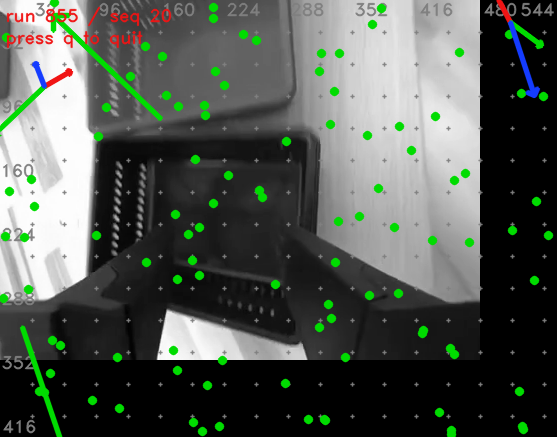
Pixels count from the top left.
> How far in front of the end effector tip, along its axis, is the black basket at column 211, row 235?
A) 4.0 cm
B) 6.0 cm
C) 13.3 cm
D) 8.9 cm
C
